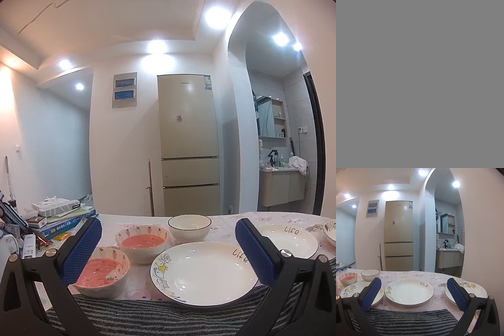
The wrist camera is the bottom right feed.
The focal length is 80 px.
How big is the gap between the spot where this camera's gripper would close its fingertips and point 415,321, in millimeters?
119

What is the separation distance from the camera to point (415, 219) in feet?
6.211

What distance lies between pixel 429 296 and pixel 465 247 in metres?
0.519

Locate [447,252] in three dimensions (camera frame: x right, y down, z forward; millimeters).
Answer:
(603, 1, 1682)

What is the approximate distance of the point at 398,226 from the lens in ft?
4.305

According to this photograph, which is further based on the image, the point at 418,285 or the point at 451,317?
the point at 418,285

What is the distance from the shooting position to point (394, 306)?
8.93 inches

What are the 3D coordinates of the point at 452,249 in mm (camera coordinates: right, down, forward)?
(749, -57, 1738)

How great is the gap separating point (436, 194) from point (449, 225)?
3.197ft

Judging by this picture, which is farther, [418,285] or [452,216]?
[452,216]

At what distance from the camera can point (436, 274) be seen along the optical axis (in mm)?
572

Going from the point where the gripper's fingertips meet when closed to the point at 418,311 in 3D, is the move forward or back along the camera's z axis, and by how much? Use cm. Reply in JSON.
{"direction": "forward", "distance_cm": 6.6}

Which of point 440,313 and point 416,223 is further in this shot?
point 416,223

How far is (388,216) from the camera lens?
4.090ft

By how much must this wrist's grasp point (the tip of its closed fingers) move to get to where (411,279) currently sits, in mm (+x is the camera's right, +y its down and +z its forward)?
(-39, 107, 274)

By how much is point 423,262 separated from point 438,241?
0.732 metres

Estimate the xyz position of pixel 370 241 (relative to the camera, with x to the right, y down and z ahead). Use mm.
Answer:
(-1167, -276, 1620)

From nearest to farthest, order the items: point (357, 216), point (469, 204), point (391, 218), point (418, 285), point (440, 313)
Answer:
point (440, 313) → point (418, 285) → point (469, 204) → point (391, 218) → point (357, 216)

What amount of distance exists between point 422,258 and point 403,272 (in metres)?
1.146

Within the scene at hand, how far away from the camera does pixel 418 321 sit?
132mm

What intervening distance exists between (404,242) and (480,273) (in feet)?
4.004

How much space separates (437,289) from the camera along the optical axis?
0.361 m

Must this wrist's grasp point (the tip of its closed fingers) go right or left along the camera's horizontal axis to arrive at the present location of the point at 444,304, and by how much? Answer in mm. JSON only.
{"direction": "right", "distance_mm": 106}

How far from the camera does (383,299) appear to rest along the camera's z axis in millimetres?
252

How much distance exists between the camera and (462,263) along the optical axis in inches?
74.88

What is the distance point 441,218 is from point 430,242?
0.988 m

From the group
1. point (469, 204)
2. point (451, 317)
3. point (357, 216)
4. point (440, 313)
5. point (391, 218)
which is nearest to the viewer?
point (451, 317)
